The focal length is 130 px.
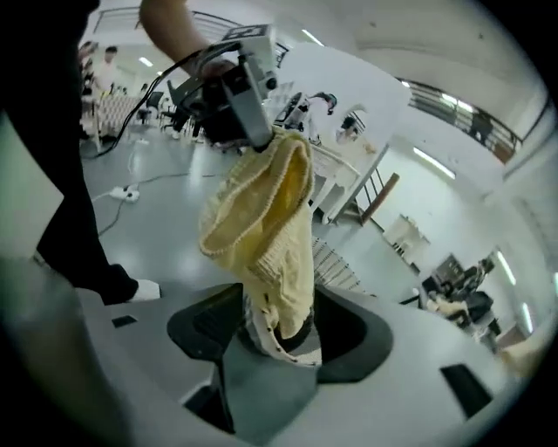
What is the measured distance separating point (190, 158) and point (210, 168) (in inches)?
16.20

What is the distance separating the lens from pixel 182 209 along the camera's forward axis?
860mm

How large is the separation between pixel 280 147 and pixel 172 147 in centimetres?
259.8

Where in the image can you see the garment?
(261,218)

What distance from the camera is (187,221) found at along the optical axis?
2.659 ft

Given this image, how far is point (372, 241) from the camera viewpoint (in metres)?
2.181

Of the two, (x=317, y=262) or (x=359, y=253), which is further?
(x=359, y=253)

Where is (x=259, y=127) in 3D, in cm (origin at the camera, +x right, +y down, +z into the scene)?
(-1.9, -9.0, 11.2)

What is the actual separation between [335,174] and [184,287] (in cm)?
143.8

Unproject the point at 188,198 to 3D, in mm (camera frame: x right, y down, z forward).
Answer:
(-762, -189, 981)

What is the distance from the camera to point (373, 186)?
98.49 inches

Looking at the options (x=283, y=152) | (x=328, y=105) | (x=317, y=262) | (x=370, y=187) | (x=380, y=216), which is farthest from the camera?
(x=380, y=216)

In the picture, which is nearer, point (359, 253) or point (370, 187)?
point (359, 253)

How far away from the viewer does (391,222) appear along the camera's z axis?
3.007 meters

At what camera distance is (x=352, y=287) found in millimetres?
445

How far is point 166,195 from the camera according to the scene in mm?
881

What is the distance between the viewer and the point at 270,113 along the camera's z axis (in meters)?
2.571

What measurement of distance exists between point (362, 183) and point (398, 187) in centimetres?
262.0
